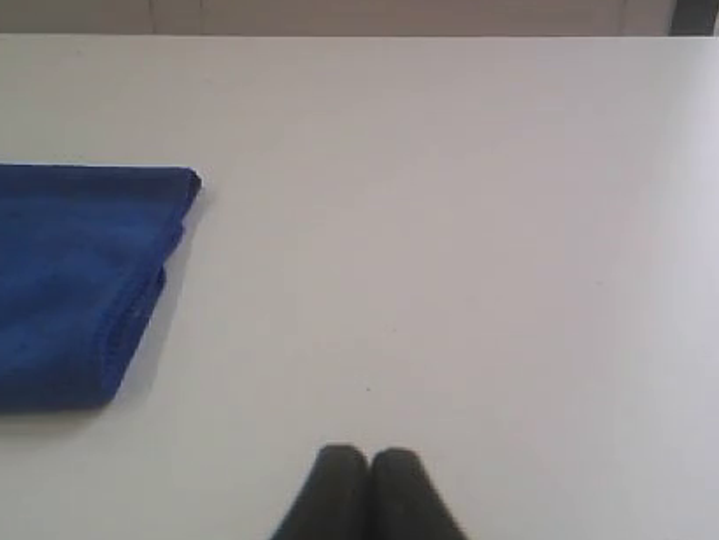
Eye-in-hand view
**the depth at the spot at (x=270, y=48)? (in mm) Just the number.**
672

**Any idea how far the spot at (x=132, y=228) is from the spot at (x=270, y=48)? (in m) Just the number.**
0.278

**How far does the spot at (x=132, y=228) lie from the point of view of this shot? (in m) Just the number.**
0.443

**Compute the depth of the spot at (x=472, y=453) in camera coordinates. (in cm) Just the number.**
33.1

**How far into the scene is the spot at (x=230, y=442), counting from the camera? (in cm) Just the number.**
33.7

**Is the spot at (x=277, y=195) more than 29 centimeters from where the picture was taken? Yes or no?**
yes

